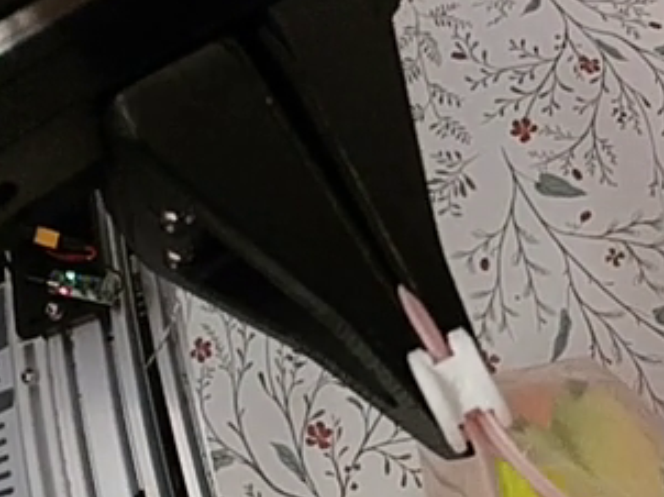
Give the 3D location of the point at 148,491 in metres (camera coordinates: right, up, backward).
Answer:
(-0.111, -0.141, -0.419)

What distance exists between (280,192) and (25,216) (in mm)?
42

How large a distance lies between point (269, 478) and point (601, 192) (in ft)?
0.877

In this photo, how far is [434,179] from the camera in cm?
47.8

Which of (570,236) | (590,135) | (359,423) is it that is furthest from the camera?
(590,135)

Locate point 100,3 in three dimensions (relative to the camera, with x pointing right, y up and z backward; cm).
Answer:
(-3.5, 3.5, -10.3)

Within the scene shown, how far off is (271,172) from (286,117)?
1.2cm

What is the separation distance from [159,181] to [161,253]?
0.130ft

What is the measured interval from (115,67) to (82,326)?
40.8 centimetres

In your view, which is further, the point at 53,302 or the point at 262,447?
the point at 53,302

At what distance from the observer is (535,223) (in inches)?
17.71

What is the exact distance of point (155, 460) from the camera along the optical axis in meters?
0.427

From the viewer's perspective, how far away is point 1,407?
462mm

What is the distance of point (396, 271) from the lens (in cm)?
11.5

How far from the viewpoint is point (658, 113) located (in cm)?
47.1

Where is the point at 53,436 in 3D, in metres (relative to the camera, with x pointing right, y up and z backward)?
(-0.179, -0.116, -0.446)

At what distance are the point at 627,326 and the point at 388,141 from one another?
342 millimetres

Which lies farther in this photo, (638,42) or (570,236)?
(638,42)

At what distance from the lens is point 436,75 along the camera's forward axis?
51.7 centimetres

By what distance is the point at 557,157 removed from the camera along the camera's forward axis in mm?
468

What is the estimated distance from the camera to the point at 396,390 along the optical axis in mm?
118

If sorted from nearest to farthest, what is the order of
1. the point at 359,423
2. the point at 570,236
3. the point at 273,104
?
1. the point at 273,104
2. the point at 359,423
3. the point at 570,236

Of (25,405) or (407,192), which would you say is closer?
(407,192)
